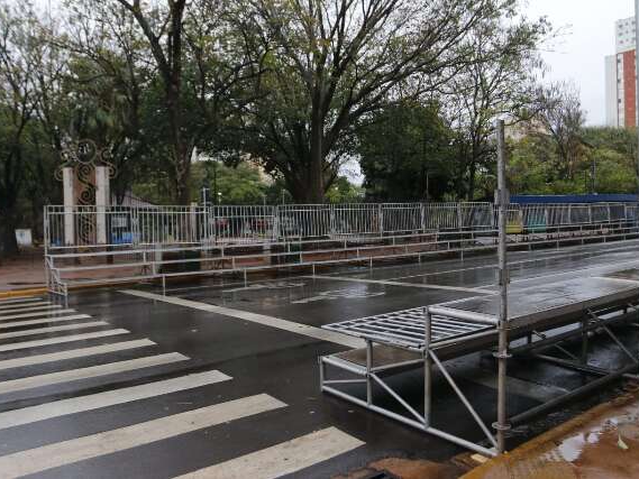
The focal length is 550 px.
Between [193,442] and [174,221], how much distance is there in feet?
41.3

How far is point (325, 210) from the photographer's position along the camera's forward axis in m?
19.8

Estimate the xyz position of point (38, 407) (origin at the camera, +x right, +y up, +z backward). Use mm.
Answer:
(-2821, -1692, -5530)

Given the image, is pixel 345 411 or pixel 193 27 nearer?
pixel 345 411

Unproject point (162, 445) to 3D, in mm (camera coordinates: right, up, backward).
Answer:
(-1292, -1697, -4534)

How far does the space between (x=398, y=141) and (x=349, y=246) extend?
30.6ft

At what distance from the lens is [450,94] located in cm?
2749

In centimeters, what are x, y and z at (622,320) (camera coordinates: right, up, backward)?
(350, -93, -644)

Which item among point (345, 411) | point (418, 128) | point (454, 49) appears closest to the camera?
point (345, 411)

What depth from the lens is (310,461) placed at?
4234 mm

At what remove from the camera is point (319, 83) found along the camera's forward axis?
20.7 metres

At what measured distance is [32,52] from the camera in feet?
78.8

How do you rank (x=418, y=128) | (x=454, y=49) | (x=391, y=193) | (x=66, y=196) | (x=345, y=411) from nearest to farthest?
(x=345, y=411) < (x=66, y=196) < (x=454, y=49) < (x=418, y=128) < (x=391, y=193)

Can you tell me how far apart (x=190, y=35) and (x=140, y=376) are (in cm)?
1587

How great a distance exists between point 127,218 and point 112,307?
14.8 ft

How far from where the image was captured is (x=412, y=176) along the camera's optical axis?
3474 centimetres

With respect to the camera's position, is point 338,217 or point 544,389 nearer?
point 544,389

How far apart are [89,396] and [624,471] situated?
16.2 feet

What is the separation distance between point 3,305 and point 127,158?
18.0 metres

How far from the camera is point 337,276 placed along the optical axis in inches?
690

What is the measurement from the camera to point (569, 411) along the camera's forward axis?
17.2 ft

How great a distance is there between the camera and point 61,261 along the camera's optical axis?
58.0ft

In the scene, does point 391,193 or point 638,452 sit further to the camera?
point 391,193
